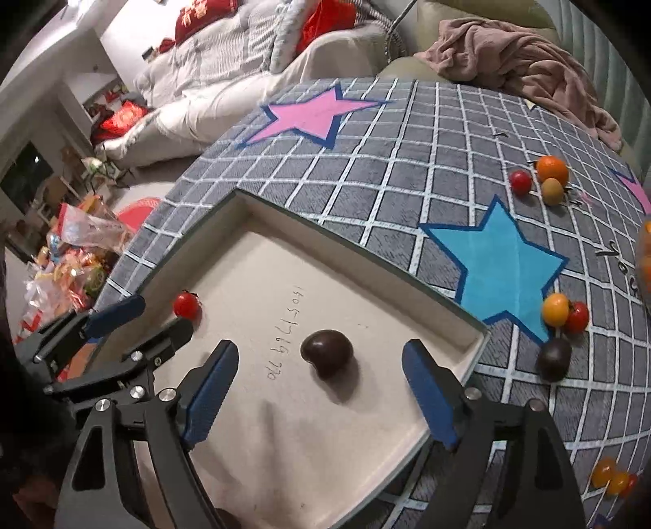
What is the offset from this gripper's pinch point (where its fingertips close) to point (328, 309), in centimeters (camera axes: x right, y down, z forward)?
(0.4, -1.7, 2.7)

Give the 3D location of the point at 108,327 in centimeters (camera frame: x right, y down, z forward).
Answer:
(-15.7, 3.7, 13.5)

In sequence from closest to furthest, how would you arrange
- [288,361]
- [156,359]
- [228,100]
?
1. [156,359]
2. [288,361]
3. [228,100]

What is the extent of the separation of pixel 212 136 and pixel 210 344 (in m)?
1.268

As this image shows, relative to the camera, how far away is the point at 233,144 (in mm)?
317

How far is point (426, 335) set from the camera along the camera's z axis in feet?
0.436

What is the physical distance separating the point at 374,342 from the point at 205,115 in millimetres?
1306

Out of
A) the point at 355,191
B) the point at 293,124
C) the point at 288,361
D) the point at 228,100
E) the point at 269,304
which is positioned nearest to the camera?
the point at 288,361

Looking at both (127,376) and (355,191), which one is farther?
(355,191)

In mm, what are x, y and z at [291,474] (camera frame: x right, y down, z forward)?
(-16, 111, 109)

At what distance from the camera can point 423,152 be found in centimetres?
21.7

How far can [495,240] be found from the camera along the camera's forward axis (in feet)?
0.501

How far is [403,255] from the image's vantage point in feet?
0.543

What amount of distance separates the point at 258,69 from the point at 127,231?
1.100 metres

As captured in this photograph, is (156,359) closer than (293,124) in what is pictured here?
Yes

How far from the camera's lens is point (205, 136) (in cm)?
106.9

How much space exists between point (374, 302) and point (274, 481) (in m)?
0.126

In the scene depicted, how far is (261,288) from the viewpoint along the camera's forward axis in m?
0.176

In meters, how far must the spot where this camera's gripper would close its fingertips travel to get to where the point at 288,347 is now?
0.029

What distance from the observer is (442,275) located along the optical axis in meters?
0.151

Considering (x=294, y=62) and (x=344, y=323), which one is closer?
(x=344, y=323)

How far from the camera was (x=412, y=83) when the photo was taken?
319mm

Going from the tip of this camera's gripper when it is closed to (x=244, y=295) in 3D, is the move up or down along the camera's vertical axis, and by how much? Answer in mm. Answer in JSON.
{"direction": "up", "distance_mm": 24}

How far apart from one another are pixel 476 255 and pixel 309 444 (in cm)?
16.2

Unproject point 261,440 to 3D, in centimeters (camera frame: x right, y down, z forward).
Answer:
(-3.4, 9.6, 12.3)

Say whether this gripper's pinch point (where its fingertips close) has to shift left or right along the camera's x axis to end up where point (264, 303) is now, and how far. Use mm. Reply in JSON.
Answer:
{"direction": "left", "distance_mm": 39}

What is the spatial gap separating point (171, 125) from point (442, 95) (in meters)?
1.467
